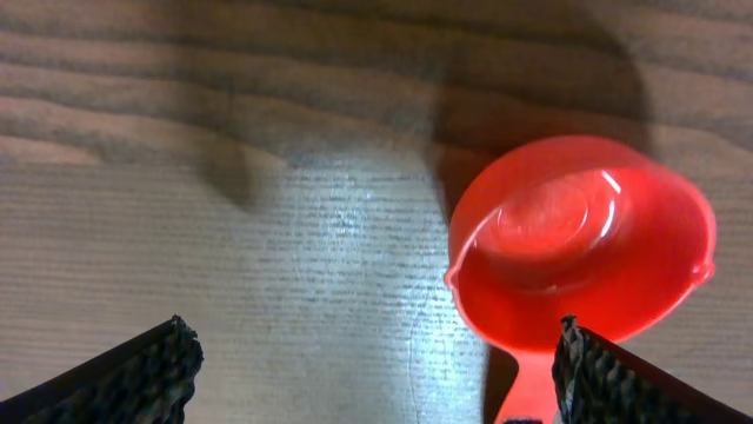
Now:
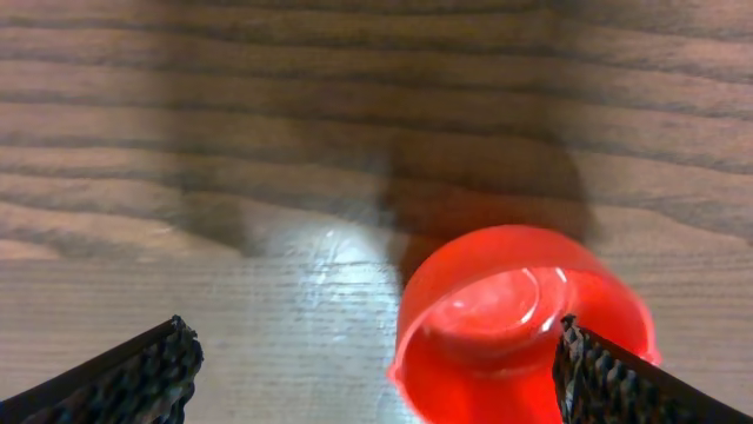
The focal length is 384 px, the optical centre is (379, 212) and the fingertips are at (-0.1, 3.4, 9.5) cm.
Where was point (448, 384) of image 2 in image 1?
[495, 298]
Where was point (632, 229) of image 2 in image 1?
[687, 151]
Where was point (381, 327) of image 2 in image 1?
[424, 245]
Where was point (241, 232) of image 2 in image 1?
[289, 141]
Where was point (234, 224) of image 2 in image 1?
[283, 132]
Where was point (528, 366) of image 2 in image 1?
[579, 282]
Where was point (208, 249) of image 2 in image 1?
[255, 158]
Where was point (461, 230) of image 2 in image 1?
[515, 143]
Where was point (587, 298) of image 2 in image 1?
[641, 214]
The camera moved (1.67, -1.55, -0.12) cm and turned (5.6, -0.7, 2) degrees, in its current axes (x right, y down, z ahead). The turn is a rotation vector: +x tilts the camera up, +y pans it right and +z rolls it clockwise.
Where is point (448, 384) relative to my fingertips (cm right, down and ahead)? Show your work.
Match in image 1: (495, 298)
Lens distortion: small
Corrected for the turn = (495, 298) rotated by (-5.6, 0.7, -2) degrees = (507, 334)
Shift in x = 507 - 448 = 59 px
Pixels from centre = 507 - 379 = 128 px
Depth = (focal length * move right - pixels from centre * move ahead) / shift = (384 * 1.67 - 128 * (-0.12)) / 59 = (641.28 - (-15.36)) / 59 = 656.64 / 59 = 11.1 cm
Right of the camera = (x - centre x) * depth / focal length = (448 - 379) * 11.1 / 384 = 2.0 cm
Down from the camera = (y - centre y) * depth / focal length = (384 - 212) * 11.1 / 384 = 5.0 cm
Offset = (right, down, depth) - fingertips = (2.0, 5.0, 11.1) - (-0.1, 3.4, 9.5) = (2.1, 1.6, 1.6) cm
Would the fingertips close on that exact spot? no
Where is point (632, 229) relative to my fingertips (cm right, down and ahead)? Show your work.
Match in image 1: (687, 151)
Lens distortion: small
Corrected for the turn = (687, 151) rotated by (-5.6, 0.7, -2) degrees = (689, 178)
Shift in x = 689 - 632 = 57 px
Pixels from centre = 689 - 379 = 310 px
Depth = (focal length * move right - pixels from centre * move ahead) / shift = (384 * 1.67 - 310 * (-0.12)) / 57 = (641.28 - (-37.2)) / 57 = 678.48 / 57 = 11.9 cm
Right of the camera = (x - centre x) * depth / focal length = (632 - 379) * 11.9 / 384 = 7.8 cm
Down from the camera = (y - centre y) * depth / focal length = (229 - 212) * 11.9 / 384 = 0.5 cm
Offset = (right, down, depth) - fingertips = (7.8, 0.5, 11.9) - (-0.1, 3.4, 9.5) = (7.9, -2.9, 2.4) cm
Would the fingertips close on that exact spot? no
